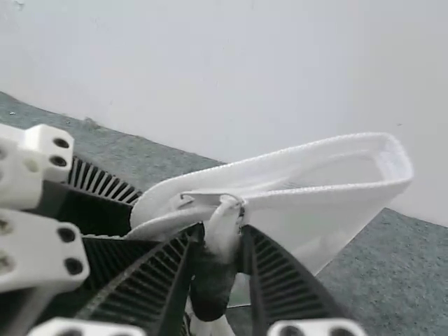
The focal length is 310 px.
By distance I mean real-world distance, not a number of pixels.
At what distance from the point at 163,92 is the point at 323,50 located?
10.04 inches

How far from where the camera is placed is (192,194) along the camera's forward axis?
13.4cm

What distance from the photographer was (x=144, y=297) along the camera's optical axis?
8.9 centimetres

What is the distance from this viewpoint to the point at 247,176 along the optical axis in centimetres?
13.6

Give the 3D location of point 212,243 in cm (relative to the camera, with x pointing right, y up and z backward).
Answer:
(-0.8, -3.1, -12.8)

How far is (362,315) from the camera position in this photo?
11.29 inches

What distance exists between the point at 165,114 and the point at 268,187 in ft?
1.376

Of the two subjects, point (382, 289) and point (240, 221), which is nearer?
point (240, 221)

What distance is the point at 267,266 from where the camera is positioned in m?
0.102

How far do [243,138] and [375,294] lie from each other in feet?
0.924

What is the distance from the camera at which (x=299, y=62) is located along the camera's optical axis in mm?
413

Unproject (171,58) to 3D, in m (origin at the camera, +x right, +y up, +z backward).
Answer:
(-0.090, 0.166, -0.482)

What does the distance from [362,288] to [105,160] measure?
14.67 inches

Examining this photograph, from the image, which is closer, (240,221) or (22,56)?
(240,221)

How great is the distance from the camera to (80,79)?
0.545 metres

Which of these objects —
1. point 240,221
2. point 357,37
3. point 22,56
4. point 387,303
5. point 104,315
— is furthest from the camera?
point 22,56

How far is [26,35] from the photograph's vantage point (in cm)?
53.7

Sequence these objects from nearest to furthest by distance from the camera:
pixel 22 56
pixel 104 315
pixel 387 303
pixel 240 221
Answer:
pixel 104 315 < pixel 240 221 < pixel 387 303 < pixel 22 56

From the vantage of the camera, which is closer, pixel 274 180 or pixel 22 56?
pixel 274 180

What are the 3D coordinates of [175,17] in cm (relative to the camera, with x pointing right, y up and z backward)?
(-7.8, 21.5, -45.1)

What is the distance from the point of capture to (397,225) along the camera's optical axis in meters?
0.397

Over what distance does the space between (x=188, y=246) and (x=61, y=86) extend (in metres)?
0.556

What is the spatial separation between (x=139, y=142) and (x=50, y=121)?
182 mm
